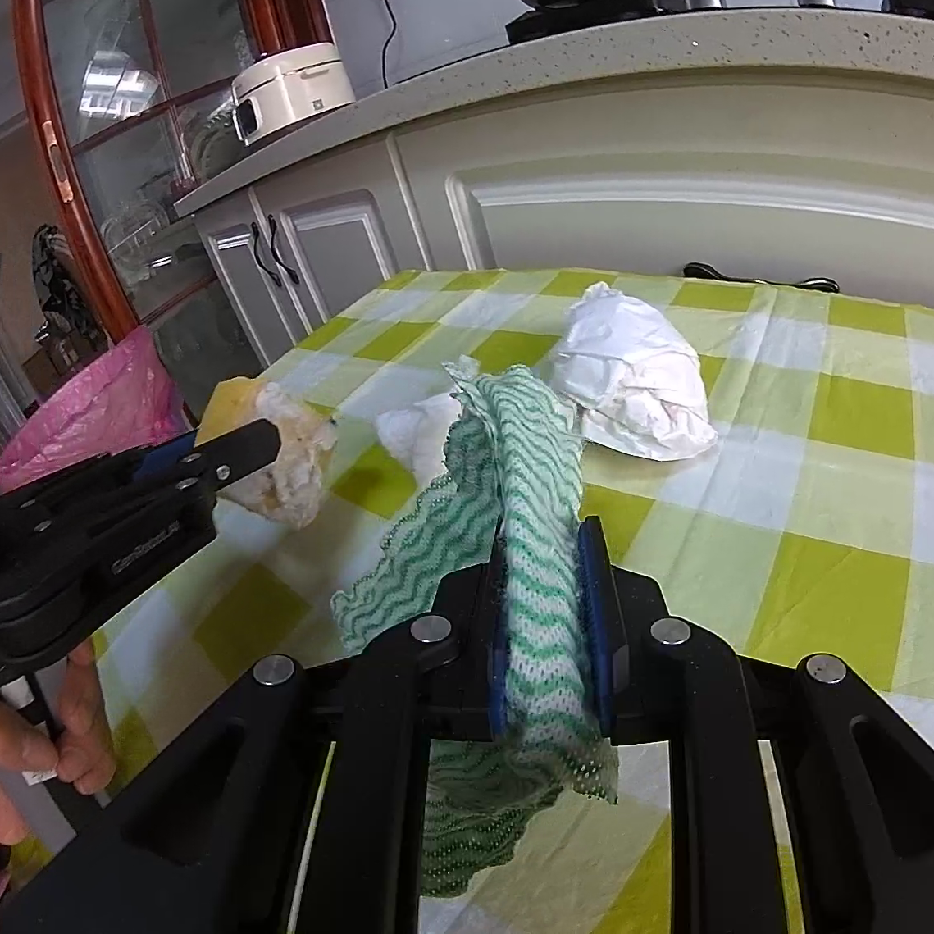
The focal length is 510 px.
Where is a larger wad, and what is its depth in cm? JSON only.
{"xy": [635, 377], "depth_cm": 19.3}
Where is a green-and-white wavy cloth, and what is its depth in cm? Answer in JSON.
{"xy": [532, 492], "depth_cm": 10.4}
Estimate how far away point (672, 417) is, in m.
0.206
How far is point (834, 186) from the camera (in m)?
0.289
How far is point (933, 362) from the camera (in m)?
0.236
